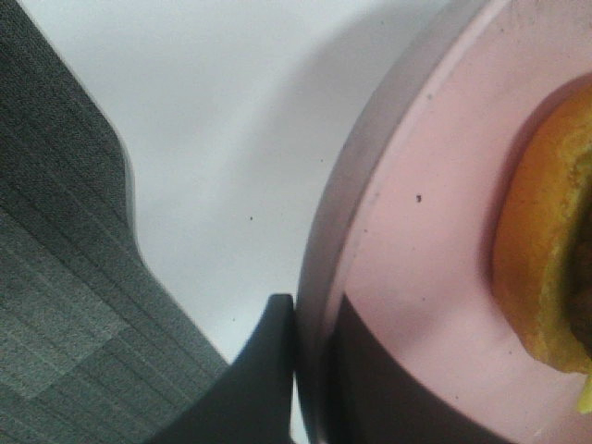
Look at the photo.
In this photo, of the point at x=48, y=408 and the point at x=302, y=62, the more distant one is the point at x=48, y=408.
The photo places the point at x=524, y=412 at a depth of 6.4 inches.
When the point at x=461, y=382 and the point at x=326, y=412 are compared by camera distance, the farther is the point at x=461, y=382.
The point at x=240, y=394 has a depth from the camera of 2.8 inches.
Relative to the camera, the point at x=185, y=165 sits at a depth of 7.3 inches.
